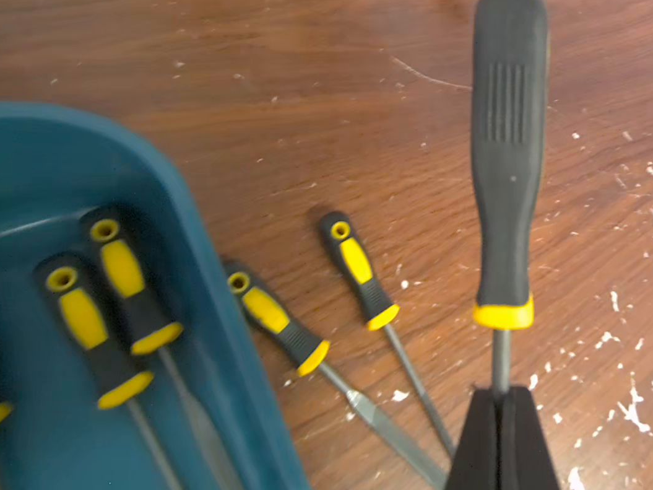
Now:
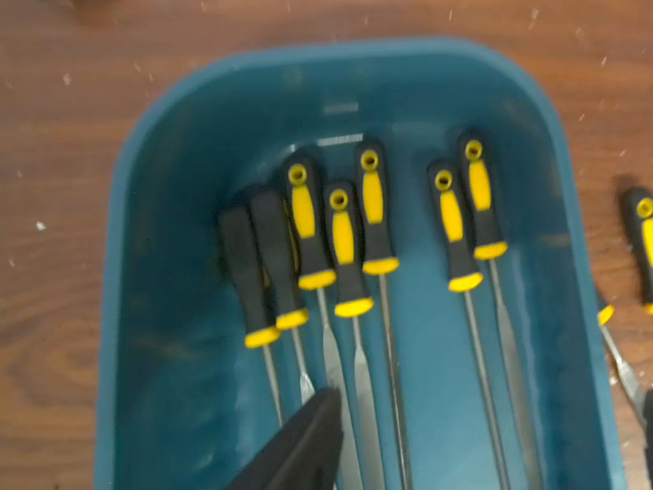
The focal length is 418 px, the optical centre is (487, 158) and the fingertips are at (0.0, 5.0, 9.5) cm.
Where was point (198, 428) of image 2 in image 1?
out of view
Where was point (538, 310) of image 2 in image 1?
[235, 381]
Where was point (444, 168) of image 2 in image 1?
[62, 263]
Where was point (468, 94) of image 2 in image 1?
[74, 167]
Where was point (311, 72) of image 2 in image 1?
out of view
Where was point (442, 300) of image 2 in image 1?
[95, 423]
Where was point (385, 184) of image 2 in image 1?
out of view
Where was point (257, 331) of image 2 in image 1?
out of view
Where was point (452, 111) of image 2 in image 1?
[65, 189]
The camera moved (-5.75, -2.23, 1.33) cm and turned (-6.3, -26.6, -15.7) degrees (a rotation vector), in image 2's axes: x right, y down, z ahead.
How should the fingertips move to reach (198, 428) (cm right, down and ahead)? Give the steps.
In image 1: out of view, so can't triangulate
Estimated depth ≈ 16.5 cm
Right of the camera ≈ -11.5 cm
Down from the camera ≈ 10.0 cm
From the fingertips = (right, down, depth) - fingertips = (-11.5, 10.0, 16.5) - (0.0, 5.0, 9.5) = (-11.5, 5.0, 7.0) cm
Between the fingers? no
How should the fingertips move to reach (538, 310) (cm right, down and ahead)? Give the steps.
In image 1: (235, 381)
Lens distortion: small
With the camera's turn undone = (235, 381) rotated by (6.3, 26.6, 15.7) degrees = (424, 258)
Parallax in x = 424 - 538 = -114 px
Pixels from centre = 424 - 487 = -63 px
Depth = (focal length × move right - pixels from centre × move ahead) / parallax = (418 × (-5.75) - (-63) × 1.33) / (-114) = (-2403.5 - (-83.79)) / (-114) = -2319.71 / (-114) = 20.3 cm
Right of the camera ≈ 2.4 cm
Down from the camera ≈ 6.9 cm
From the fingertips = (right, down, depth) - fingertips = (2.4, 6.9, 20.3) - (0.0, 5.0, 9.5) = (2.4, 1.9, 10.8) cm
Between the fingers? no
